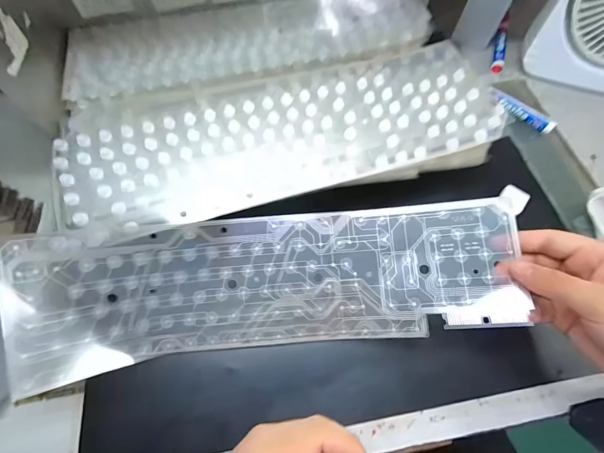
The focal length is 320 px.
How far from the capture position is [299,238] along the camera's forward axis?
11.40 inches

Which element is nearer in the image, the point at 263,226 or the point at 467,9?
the point at 263,226

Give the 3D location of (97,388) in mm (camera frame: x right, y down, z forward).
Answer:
(-169, 134, 266)

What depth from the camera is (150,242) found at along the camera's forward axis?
26.3 centimetres

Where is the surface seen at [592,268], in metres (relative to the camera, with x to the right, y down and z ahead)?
(0.215, 0.031, 0.238)

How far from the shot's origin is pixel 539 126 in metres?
0.40

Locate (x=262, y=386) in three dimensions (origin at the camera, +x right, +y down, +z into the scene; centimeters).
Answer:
(-3.3, 13.2, 26.4)

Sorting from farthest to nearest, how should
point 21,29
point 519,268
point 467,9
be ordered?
point 467,9 → point 21,29 → point 519,268

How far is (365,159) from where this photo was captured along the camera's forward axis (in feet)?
0.95

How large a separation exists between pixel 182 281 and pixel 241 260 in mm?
53

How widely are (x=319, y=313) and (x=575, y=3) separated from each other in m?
0.46

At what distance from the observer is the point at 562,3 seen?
385 mm

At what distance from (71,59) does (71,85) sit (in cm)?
4.0

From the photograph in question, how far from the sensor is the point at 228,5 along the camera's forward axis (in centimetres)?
39.7

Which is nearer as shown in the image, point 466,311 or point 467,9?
point 466,311

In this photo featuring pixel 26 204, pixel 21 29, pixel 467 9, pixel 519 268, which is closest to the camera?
pixel 519 268

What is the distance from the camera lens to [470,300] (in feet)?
0.86

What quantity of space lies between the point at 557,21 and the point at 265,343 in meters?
0.51

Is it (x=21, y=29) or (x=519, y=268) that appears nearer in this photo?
(x=519, y=268)

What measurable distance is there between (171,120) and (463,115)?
28.2cm

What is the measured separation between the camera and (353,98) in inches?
12.70

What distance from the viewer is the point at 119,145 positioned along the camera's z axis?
0.952 ft

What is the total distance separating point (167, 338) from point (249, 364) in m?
0.07
